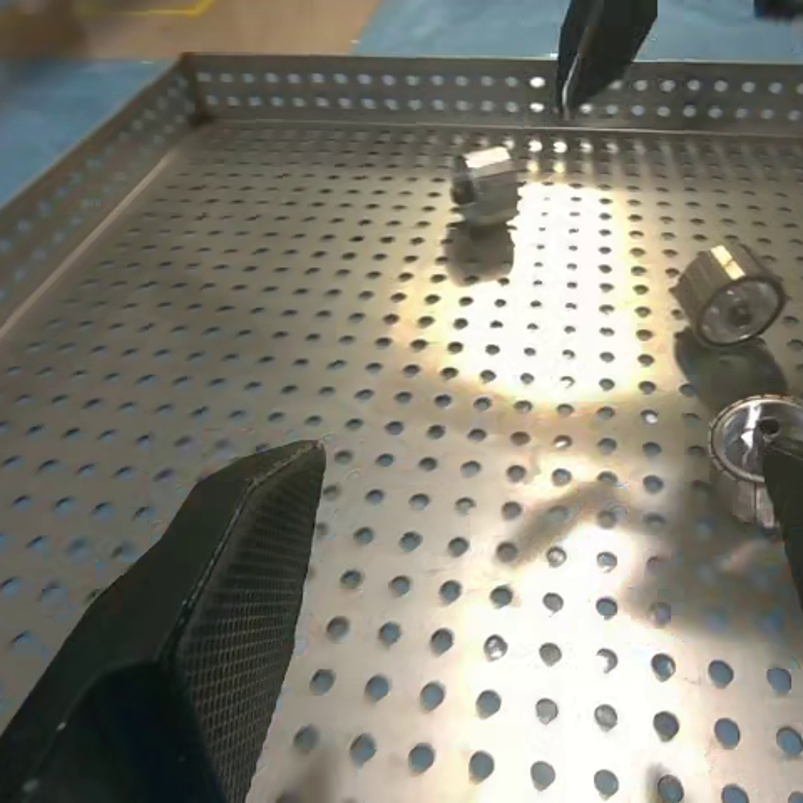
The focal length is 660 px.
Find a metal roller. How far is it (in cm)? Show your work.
Pixel: (728, 293)
Endpoints: (692, 263), (761, 332)
Size in pixels = sqrt((761 - 692)^2 + (332 - 263)^2) = 98 px
Actual size ≈ 3.7 cm
Distance = focal length * actual size / size in pixels = 660 * 3.7 / 98 = 24.9 cm
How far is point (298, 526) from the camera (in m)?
0.088
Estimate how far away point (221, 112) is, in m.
0.413
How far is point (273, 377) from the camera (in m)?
0.251
